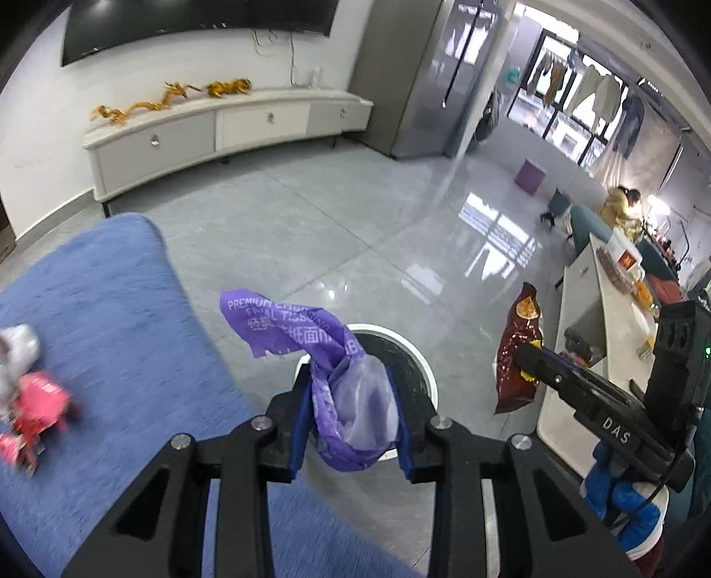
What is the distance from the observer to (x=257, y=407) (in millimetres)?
615

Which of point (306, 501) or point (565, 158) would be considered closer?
point (306, 501)

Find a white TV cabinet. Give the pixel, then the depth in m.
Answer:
(222,129), 1.048 m

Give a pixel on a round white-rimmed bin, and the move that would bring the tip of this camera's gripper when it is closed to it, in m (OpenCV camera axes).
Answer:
(422, 360), offset (0.135, 0.081, 0.368)

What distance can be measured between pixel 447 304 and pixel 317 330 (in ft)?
3.214

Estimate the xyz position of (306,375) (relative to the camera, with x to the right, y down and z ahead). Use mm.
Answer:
(-16, 28, 96)

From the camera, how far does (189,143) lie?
961 mm

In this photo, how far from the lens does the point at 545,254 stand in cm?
163.5

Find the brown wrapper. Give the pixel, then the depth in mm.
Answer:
[511,379], 155 mm

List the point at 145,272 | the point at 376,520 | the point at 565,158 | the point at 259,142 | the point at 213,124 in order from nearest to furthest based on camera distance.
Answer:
the point at 145,272 → the point at 376,520 → the point at 213,124 → the point at 259,142 → the point at 565,158

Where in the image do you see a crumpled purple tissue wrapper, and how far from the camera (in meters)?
(342,378), 0.093 meters

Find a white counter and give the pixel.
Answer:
(596, 311)

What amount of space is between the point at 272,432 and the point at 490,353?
39.64 inches

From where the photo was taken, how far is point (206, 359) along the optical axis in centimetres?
20.1

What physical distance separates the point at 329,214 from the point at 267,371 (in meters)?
0.775

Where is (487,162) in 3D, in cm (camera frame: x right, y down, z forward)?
(178.4, -179.2, 293.5)

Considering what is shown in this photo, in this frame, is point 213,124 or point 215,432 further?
point 213,124

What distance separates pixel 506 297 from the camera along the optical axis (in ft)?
3.775

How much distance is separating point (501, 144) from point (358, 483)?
4.198 metres

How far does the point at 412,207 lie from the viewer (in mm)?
1442

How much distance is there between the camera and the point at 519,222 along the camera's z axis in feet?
6.015

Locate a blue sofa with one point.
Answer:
(89,356)

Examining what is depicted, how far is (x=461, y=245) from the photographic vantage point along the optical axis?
4.336 ft
